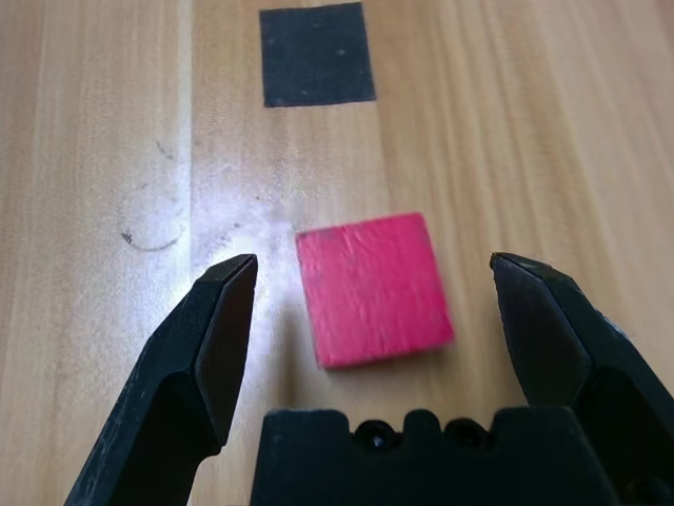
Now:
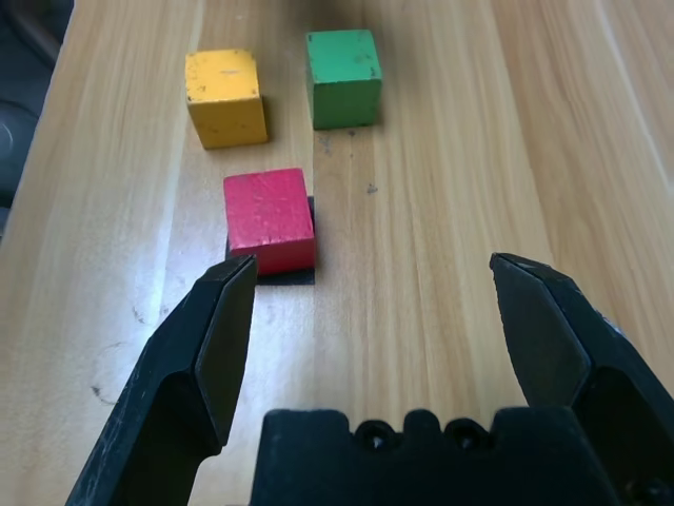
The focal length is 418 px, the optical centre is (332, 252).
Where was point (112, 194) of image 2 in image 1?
[114, 20]
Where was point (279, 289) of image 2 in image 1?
[333, 106]
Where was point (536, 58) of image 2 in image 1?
out of view
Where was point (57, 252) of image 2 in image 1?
[59, 90]
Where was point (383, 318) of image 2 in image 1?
[465, 128]
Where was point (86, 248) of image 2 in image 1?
[94, 82]
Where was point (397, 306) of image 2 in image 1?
[480, 113]
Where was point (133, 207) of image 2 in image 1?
[142, 32]
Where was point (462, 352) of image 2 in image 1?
[567, 158]
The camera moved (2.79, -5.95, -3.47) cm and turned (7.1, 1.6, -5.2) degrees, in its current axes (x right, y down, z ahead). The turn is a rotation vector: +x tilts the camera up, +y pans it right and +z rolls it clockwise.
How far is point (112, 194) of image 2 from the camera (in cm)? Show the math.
Same point in image 1: (114, 20)
Lens distortion: small
Corrected for the turn = (114, 20) rotated by (-7.1, -1.6, 5.2) degrees = (132, 63)
Disparity in y = 63 - 194 = -131 px
Pixels from centre = 63 - 252 = -189 px
Depth = (focal length * move down - pixels from centre * move ahead) / disparity = (418 * (-5.95) - (-189) * (-3.47)) / (-131) = (-2487.1 - 655.83) / (-131) = -3142.93 / (-131) = 24.0 cm
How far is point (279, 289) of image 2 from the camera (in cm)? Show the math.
Same point in image 1: (333, 106)
Lens distortion: small
Corrected for the turn = (333, 106) rotated by (-7.1, -1.6, 5.2) degrees = (332, 162)
Disparity in y = 162 - 289 = -127 px
Pixels from centre = 162 - 252 = -90 px
Depth = (focal length * move down - pixels from centre * move ahead) / disparity = (418 * (-5.95) - (-90) * (-3.47)) / (-127) = (-2487.1 - 312.3) / (-127) = -2799.4 / (-127) = 22.0 cm
